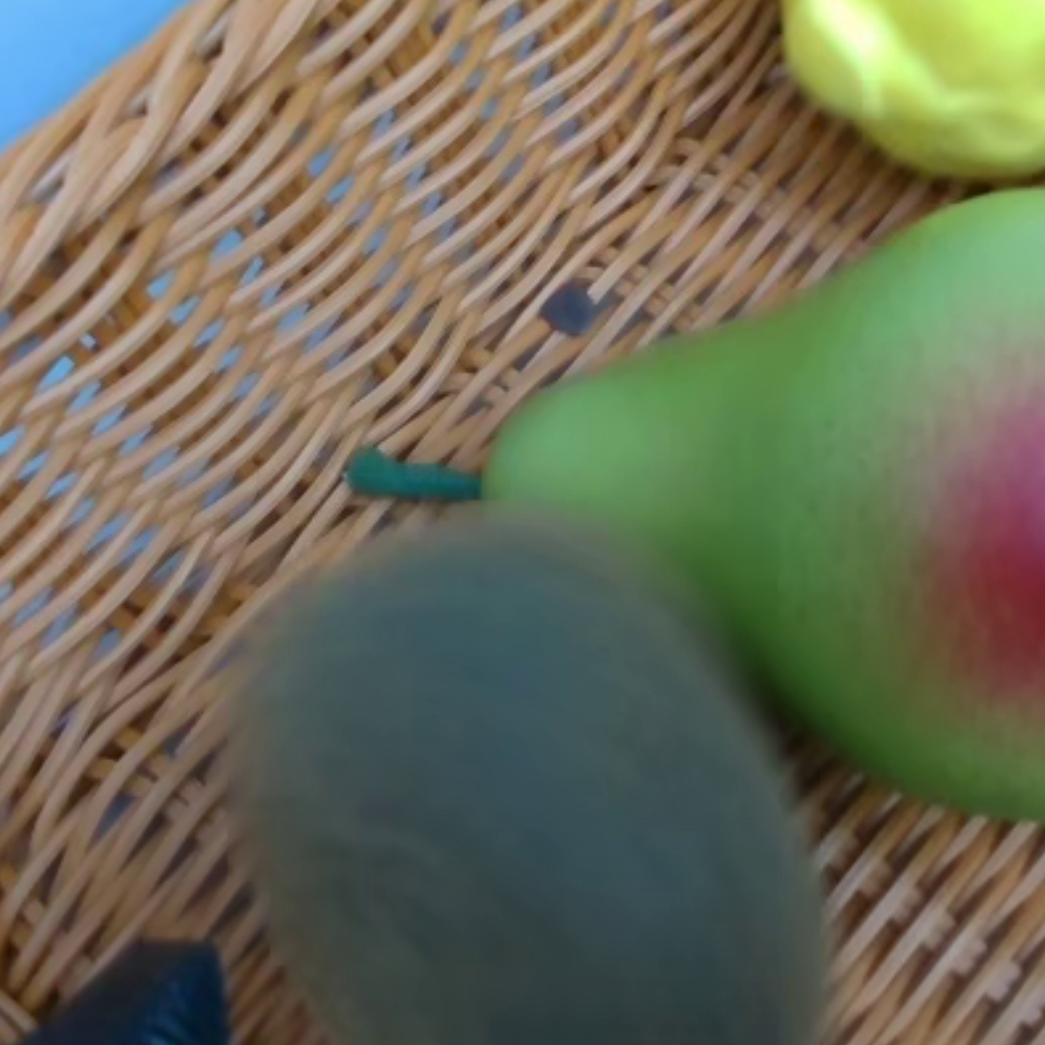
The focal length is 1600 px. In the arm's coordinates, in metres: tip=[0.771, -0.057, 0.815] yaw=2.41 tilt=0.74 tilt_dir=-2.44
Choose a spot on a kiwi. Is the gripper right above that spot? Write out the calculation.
Kiwi: pixel (530, 890)
Where the gripper would land: (614, 1019)
Gap right in the image ≈ -0.008 m
Gap up in the image ≈ 0.012 m
Image right, in the arm's axes = (cos(yaw), sin(yaw)) = (cos(2.41), sin(2.41)) = (-0.744, 0.668)
Image up, in the arm's axes = (-sin(yaw), cos(yaw)) = (-0.668, -0.744)
Move = gap right * image right + gap up * image up = -0.008 * (-0.744, 0.668) + 0.012 * (-0.668, -0.744) = (-0.002, -0.014) m
Target = tip + move = (0.771, -0.057) + (-0.002, -0.014) = (0.769, -0.071) m
Length of the move = sqrt((-0.002)^2 + (-0.014)^2) = 0.014 m
Lined up (within 0.02 m)? 0.014 < 0.02, so yes
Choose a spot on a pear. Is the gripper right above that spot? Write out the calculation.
Pear: pixel (1006, 506)
Where the gripper would land: (614, 1019)
Gap right in the image ≈ 0.039 m
Gap up in the image ≈ 0.048 m
Image right, in the arm's axes = (cos(yaw), sin(yaw)) = (cos(2.41), sin(2.41)) = (-0.744, 0.668)
Image up, in the arm's axes = (-sin(yaw), cos(yaw)) = (-0.668, -0.744)
Move = gap right * image right + gap up * image up = 0.039 * (-0.744, 0.668) + 0.048 * (-0.668, -0.744) = (-0.061, -0.010) m
Target = tip + move = (0.771, -0.057) + (-0.061, -0.010) = (0.710, -0.067) m
Length of the move = sqrt((-0.061)^2 + (-0.010)^2) = 0.062 m
Lined up (within 0.02 m)? 0.062 >= 0.02, so no
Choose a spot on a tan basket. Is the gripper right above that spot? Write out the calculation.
Tan basket: pixel (80, 480)
Where the gripper would land: (614, 1019)
Gap right in the image ≈ -0.062 m
Gap up in the image ≈ 0.067 m
Image right, in the arm's axes = (cos(yaw), sin(yaw)) = (cos(2.41), sin(2.41)) = (-0.744, 0.668)
Image up, in the arm's axes = (-sin(yaw), cos(yaw)) = (-0.668, -0.744)
Move = gap right * image right + gap up * image up = -0.062 * (-0.744, 0.668) + 0.067 * (-0.668, -0.744) = (0.001, -0.091) m
Target = tip + move = (0.771, -0.057) + (0.001, -0.091) = (0.772, -0.148) m
Length of the move = sqrt(0.001^2 + (-0.091)^2) = 0.091 m
Lined up (within 0.02 m)? 0.091 >= 0.02, so no
